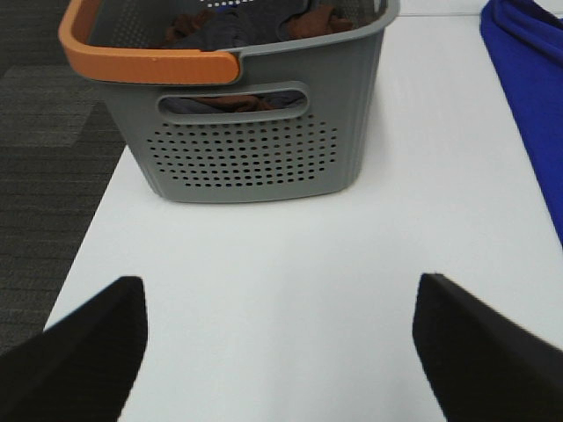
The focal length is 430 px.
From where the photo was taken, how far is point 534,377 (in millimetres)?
71

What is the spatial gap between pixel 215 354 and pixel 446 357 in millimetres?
290

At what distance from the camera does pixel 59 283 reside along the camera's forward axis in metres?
1.235

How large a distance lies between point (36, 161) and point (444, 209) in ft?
5.112

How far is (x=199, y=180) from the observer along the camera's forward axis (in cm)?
42.6

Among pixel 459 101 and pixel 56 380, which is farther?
pixel 459 101

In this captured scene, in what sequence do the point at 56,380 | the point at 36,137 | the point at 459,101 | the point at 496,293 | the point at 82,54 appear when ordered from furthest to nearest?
the point at 36,137, the point at 459,101, the point at 496,293, the point at 82,54, the point at 56,380

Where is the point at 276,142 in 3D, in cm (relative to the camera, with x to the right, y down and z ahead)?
(-0.3, -4.3, 38.4)

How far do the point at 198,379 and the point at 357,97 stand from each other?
0.262 meters

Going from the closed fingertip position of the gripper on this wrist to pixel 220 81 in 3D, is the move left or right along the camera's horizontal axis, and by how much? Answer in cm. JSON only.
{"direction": "left", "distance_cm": 4.3}

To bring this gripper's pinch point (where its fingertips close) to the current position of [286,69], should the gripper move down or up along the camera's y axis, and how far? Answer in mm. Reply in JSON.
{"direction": "up", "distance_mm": 122}

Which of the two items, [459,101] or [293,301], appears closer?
[293,301]

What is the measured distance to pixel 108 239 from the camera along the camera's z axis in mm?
445

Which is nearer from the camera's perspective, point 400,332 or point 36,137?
point 400,332

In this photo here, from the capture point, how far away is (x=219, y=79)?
314mm

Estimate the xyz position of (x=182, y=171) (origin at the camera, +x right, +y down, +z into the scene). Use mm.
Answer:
(-94, -19, 420)

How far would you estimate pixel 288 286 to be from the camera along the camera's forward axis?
396 mm

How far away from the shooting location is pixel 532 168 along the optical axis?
0.467m

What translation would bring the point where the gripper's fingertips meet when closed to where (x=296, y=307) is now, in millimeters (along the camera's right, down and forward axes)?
(14, 70, 262)

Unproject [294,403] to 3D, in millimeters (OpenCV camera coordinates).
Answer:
(11, 161, 332)

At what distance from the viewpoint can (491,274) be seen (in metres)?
0.390

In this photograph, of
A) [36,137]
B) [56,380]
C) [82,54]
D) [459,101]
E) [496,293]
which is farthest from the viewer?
[36,137]

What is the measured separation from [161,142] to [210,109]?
0.089 m

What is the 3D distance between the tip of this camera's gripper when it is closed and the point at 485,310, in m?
0.052

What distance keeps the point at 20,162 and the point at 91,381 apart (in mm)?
1754

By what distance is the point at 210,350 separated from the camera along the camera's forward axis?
364 mm

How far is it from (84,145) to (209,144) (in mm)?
1417
